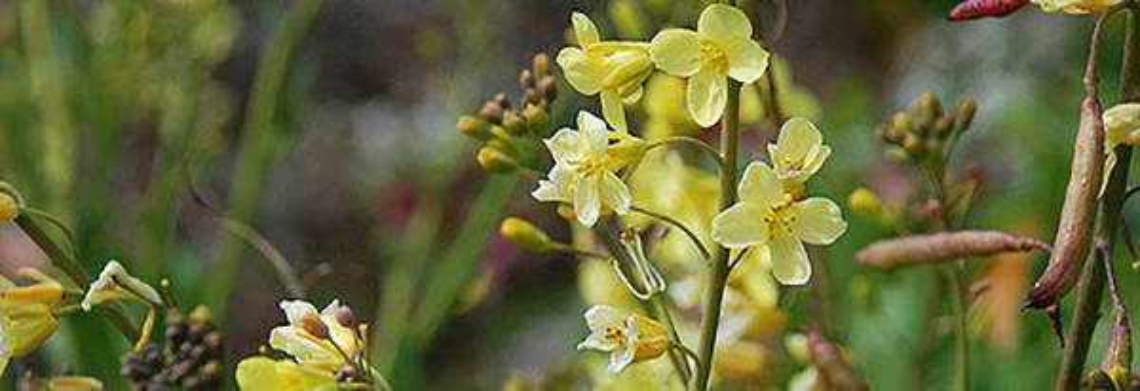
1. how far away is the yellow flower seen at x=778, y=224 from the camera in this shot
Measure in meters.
It's about 0.400 m away.
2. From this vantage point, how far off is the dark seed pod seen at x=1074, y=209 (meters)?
I'd estimate 0.391 m.
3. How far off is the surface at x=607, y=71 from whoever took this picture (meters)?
The surface at x=607, y=71 sits about 0.403 m away.
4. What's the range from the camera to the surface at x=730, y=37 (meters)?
Close to 0.398 m.
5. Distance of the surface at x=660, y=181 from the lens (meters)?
Its depth is about 0.533 m.
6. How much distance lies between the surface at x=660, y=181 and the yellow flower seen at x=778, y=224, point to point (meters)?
0.133 m or so.
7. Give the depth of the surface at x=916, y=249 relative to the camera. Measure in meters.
Maybe 0.454 m.
